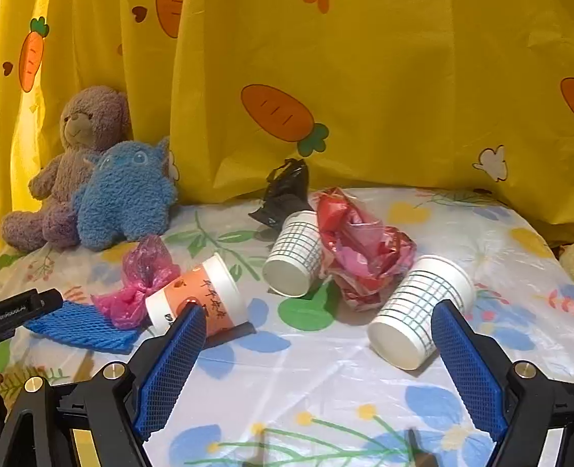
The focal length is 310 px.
Q: is point (118, 328) more distant from the lens than point (567, 257)
(Y/N)
A: N
Q: Who is nearer to the camera, point (323, 109) or point (418, 440)?
A: point (418, 440)
Q: Please report the distance between the lens and point (543, 68). (in centimeters)
A: ~32.3 cm
Q: How far away from the viewer does point (195, 115) sit in centimeters?
A: ~43.0 cm
Q: Guess how far point (102, 216) is from the lens. (in centimeters)
A: ~44.7 cm
Q: Please compute the straight-line distance between point (418, 440) and point (195, 115). (in centimeters)
A: ~46.9 cm
